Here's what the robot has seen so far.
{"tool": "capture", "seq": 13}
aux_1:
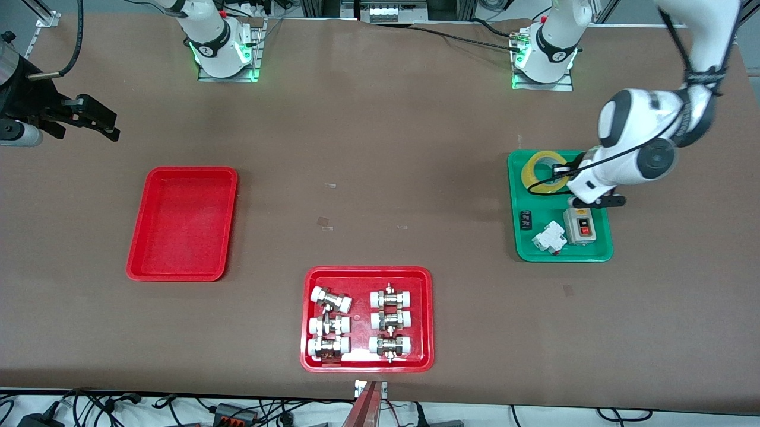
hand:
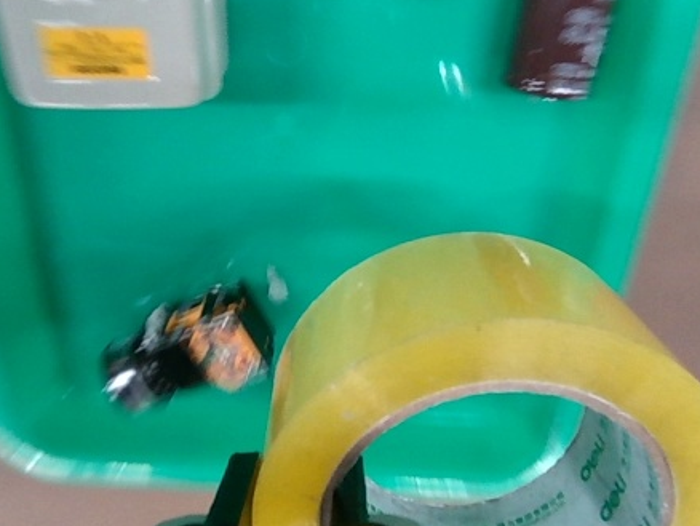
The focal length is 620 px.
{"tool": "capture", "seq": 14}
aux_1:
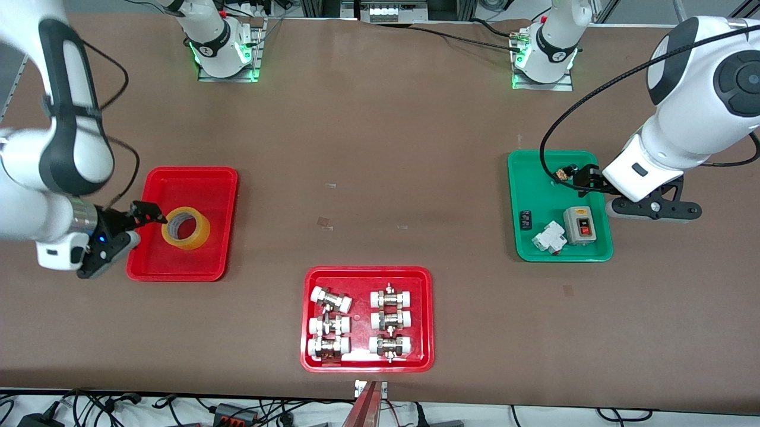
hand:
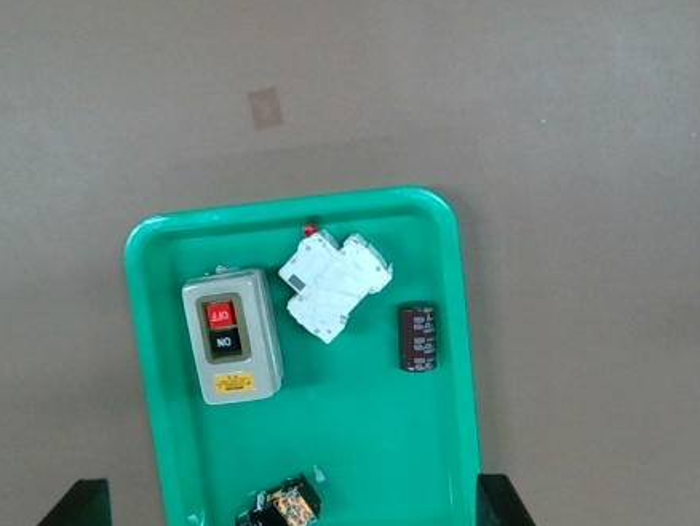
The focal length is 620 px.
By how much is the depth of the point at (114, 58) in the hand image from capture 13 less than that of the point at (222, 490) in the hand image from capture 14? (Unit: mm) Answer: 368 mm
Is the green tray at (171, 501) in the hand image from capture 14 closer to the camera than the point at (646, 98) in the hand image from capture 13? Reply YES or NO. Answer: NO
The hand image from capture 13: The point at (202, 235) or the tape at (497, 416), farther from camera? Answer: The tape at (497, 416)
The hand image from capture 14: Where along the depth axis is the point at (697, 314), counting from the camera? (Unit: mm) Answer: About 488 mm
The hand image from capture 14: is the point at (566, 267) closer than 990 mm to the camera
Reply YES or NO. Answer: YES
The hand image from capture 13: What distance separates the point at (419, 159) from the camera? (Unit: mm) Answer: About 241 mm
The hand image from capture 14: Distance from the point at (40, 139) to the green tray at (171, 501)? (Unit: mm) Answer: About 322 mm
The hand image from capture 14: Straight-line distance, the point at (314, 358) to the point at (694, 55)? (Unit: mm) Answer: About 373 mm
